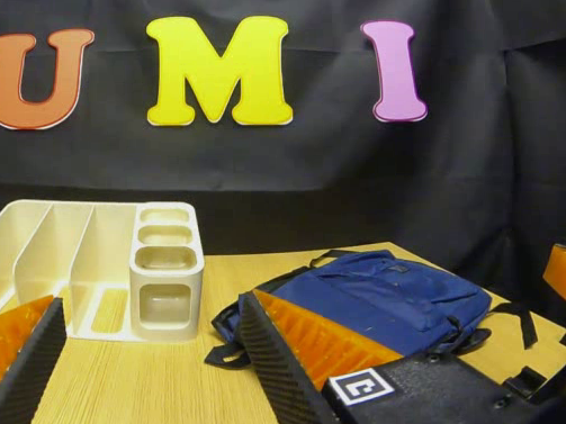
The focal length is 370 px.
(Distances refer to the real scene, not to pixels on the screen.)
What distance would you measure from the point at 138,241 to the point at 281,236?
440mm

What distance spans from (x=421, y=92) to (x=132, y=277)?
31.30 inches

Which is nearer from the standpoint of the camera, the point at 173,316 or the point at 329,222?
the point at 173,316

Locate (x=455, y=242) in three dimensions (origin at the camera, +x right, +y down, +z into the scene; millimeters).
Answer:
(439, 102, 816)

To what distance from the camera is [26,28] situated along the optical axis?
1.908 ft

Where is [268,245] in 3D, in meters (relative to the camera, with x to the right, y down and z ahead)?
(-0.033, 0.092, 0.865)

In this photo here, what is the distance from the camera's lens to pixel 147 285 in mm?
420

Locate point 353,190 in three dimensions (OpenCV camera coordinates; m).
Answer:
(0.179, -0.054, 0.880)

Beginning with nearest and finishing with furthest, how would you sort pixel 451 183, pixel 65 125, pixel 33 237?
pixel 33 237, pixel 65 125, pixel 451 183

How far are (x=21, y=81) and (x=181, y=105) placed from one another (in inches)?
15.85

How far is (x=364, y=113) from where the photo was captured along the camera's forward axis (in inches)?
32.74

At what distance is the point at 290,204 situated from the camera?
847 mm

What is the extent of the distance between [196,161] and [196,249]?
0.36m

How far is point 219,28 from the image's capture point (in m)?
0.71

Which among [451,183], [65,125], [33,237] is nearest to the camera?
[33,237]

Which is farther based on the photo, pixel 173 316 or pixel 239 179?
pixel 239 179

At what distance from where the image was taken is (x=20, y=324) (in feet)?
0.33

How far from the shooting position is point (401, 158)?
86.2 cm

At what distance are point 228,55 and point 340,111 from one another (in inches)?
12.00

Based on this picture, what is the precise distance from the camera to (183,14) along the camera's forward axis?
2.252 feet

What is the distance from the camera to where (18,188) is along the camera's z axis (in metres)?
0.66

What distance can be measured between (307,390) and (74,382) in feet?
1.23

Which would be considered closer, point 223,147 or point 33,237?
point 33,237
